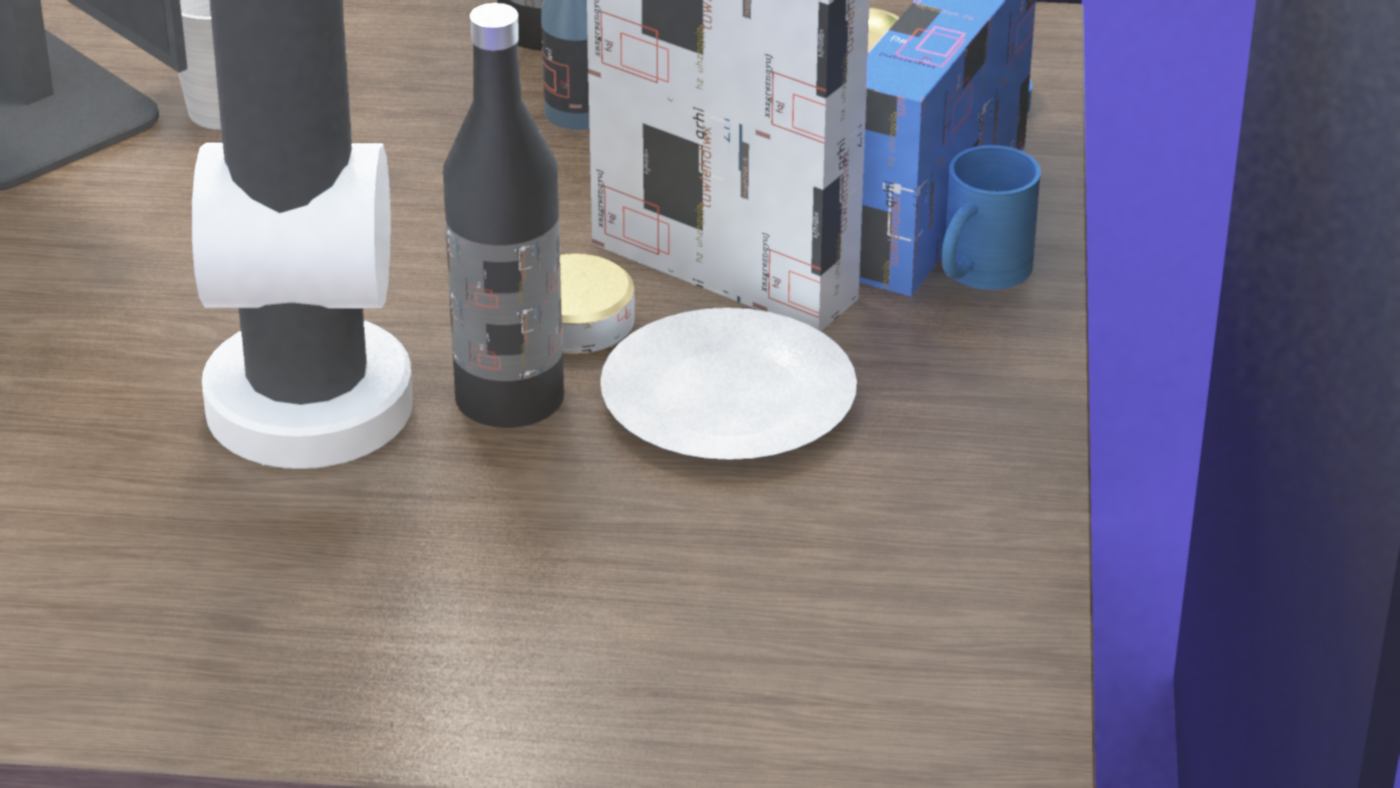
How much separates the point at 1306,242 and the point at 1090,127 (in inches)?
68.47

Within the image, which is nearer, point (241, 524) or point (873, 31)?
point (241, 524)

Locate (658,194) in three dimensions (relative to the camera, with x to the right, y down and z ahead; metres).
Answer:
(-0.030, -0.144, 2.266)

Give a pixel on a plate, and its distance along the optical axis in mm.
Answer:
(728, 383), 2187 mm

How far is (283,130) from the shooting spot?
199.3 centimetres

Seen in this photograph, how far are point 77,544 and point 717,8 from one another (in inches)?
22.07

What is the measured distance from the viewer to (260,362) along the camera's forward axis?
6.905 feet

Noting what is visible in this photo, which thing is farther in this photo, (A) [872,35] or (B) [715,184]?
(A) [872,35]

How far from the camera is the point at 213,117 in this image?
2.456 meters

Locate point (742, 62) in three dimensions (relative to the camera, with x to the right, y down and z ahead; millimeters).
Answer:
(29, -227, 2154)

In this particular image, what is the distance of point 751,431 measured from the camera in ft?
7.027

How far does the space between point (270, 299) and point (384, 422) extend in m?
0.123

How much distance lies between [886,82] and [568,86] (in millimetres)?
335

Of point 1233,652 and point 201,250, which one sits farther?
point 1233,652

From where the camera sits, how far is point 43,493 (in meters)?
2.092

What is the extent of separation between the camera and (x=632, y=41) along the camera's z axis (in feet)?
7.235

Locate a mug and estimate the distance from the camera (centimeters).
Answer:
(991, 217), 225.1 centimeters

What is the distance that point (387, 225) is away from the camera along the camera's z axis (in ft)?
6.928

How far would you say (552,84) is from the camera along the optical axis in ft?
8.037
